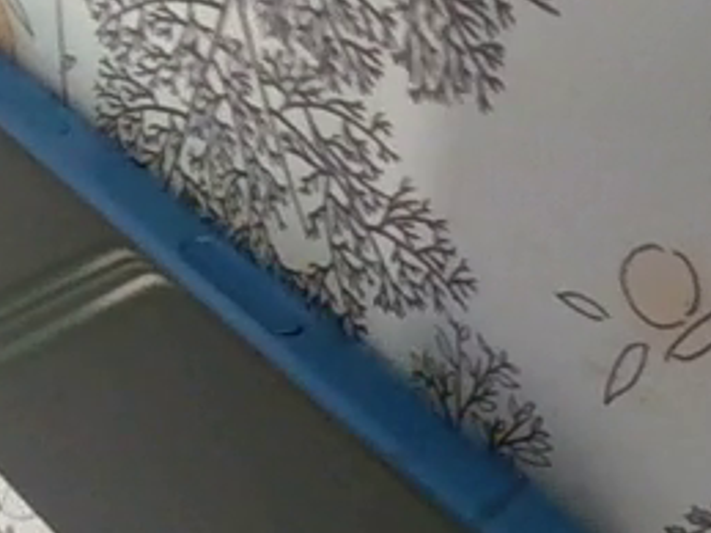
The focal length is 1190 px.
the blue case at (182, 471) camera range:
0.147 metres.
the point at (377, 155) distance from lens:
0.112 metres.
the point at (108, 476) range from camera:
0.164 metres.
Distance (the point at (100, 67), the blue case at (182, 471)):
0.049 metres.
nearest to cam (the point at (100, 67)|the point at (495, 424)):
The point at (495, 424).
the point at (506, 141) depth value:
0.100 metres.
